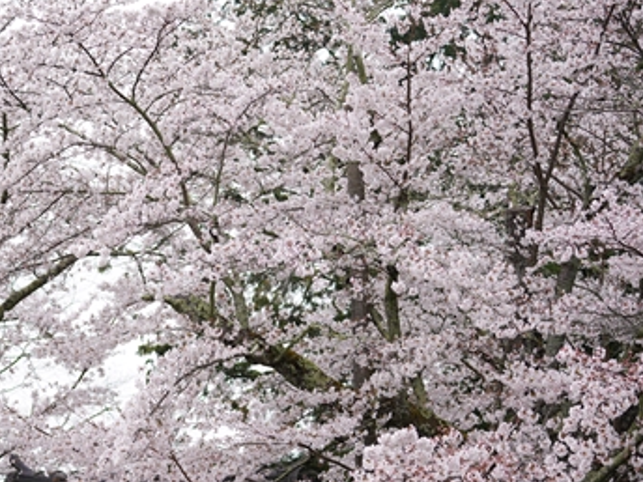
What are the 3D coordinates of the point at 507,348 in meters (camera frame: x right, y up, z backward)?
(1.34, -0.78, -8.72)

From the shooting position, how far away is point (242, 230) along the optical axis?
8086 mm

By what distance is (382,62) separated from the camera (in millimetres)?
9606

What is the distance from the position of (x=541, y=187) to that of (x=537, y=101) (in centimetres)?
65

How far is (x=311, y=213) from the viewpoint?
8.93 m

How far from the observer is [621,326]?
7896mm

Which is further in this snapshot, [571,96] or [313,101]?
[313,101]

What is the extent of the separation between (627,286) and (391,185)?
2.19m

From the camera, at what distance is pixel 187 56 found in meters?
10.8

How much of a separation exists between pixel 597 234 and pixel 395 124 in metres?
1.99

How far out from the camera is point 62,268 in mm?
9624

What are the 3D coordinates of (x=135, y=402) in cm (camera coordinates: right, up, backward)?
(-113, -98, -710)

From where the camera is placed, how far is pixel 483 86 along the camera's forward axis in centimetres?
817

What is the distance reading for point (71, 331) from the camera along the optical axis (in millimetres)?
9533

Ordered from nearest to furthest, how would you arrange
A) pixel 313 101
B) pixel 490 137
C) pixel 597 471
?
pixel 597 471, pixel 490 137, pixel 313 101

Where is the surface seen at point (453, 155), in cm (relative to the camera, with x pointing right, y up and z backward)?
(106, 69, -981)

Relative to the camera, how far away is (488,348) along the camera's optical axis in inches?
334

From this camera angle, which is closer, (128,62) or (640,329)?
(640,329)

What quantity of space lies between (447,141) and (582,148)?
1529 mm

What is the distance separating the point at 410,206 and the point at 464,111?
0.86 m

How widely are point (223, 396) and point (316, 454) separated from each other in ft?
7.94

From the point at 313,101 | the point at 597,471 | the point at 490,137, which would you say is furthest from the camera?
the point at 313,101
